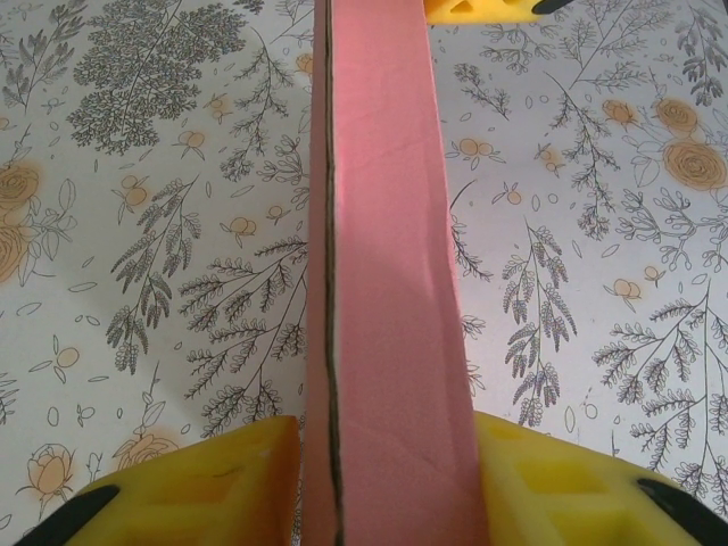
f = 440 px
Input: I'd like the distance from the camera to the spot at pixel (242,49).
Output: about 29.4 cm
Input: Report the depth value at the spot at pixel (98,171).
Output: about 24.5 cm
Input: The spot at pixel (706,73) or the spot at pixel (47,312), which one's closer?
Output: the spot at pixel (47,312)
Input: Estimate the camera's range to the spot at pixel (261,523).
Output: about 6.7 cm
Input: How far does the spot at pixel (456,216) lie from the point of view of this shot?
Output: about 24.3 cm
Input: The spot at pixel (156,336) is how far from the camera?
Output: about 20.5 cm
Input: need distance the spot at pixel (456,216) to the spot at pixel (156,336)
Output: about 16.3 cm
